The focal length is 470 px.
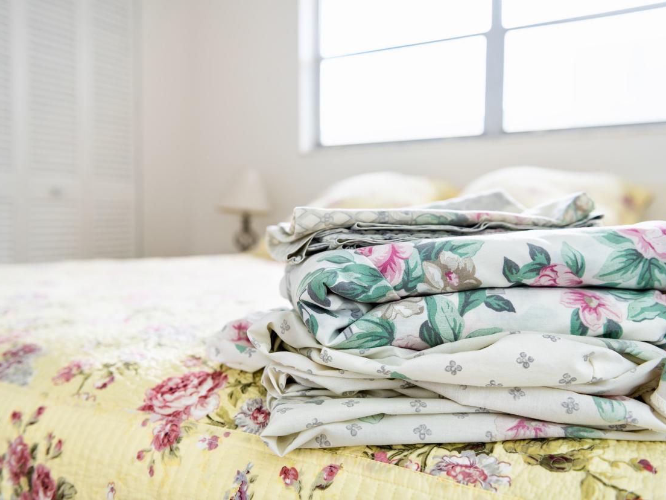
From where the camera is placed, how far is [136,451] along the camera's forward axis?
54 cm

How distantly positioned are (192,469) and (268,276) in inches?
38.5

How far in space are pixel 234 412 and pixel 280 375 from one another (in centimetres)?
10

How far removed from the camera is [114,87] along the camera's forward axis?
2643mm

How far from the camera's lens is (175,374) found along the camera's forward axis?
2.05 ft

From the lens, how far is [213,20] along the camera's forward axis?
2.92 meters

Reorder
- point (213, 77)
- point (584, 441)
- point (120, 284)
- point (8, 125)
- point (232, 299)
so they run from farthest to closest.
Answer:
1. point (213, 77)
2. point (8, 125)
3. point (120, 284)
4. point (232, 299)
5. point (584, 441)

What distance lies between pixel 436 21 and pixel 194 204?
1.81 meters

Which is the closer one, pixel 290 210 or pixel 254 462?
pixel 254 462

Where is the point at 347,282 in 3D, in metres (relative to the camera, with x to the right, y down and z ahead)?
(0.01, 0.03, 0.46)

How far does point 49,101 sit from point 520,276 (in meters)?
2.63

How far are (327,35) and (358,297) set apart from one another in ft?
8.26

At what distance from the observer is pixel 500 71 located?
2.11 m

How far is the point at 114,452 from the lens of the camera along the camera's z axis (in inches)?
21.7

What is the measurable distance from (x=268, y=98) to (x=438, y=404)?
2.52 m

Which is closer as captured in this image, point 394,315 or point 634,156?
point 394,315

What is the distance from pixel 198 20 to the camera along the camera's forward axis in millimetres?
2989

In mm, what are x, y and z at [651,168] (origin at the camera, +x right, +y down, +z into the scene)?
(1218, -310, 1769)

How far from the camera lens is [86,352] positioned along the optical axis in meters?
0.71

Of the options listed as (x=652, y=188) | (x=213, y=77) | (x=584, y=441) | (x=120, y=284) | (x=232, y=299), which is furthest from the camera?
(x=213, y=77)

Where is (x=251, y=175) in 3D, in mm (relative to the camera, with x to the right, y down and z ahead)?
(-441, -406, 2567)

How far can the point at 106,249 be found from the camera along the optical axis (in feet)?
8.69
